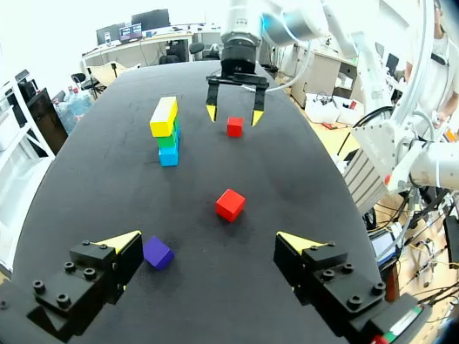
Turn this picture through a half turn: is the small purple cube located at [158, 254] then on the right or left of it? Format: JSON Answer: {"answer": "right"}
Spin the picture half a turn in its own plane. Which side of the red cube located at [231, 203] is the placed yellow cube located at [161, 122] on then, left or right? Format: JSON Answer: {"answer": "right"}
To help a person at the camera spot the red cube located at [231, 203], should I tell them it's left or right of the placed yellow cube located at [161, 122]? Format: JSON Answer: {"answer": "right"}
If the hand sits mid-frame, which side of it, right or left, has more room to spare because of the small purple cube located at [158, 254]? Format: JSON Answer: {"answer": "right"}
